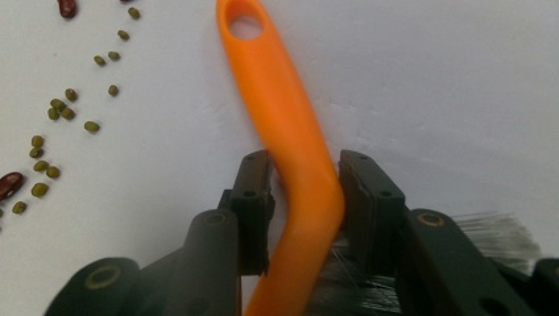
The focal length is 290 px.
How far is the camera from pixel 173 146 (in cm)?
11.9

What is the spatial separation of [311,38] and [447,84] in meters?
0.062

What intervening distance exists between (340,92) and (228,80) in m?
0.049

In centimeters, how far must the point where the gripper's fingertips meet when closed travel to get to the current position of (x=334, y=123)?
2.6

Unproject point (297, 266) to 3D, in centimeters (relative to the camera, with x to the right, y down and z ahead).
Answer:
(0.5, 3.0, 7.9)

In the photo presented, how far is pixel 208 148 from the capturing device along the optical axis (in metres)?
0.118

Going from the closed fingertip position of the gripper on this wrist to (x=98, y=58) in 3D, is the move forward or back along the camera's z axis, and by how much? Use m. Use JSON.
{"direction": "forward", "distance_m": 0.018}

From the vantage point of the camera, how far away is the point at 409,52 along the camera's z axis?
4.95 inches

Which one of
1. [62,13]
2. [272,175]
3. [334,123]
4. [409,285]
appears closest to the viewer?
[409,285]

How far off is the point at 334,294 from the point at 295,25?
0.371ft

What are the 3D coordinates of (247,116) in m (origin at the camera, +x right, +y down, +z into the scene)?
(-0.013, -0.017, 0.121)

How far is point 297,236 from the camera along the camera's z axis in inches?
3.22

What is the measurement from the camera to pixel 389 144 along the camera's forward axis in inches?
4.51

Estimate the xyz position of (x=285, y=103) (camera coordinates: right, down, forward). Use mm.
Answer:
(2, -17, 93)

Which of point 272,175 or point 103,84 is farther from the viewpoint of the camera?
point 103,84

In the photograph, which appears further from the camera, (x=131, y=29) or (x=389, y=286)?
(x=131, y=29)

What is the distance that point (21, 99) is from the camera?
12.9 centimetres

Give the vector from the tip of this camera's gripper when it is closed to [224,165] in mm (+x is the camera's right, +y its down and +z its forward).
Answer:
(-31, -3, 3)

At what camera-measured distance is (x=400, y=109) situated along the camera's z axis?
0.118m

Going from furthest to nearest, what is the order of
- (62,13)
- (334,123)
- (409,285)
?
(62,13) > (334,123) > (409,285)

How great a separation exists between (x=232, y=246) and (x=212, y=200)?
5.5cm

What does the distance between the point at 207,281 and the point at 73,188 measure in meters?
0.098

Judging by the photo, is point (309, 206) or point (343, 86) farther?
point (343, 86)

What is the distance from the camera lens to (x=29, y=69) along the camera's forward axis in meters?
0.134

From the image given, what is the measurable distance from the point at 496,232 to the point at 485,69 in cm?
6.8

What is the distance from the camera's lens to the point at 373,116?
11.8cm

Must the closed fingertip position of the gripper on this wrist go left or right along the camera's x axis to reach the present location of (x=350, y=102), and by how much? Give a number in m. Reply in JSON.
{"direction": "right", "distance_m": 0.021}
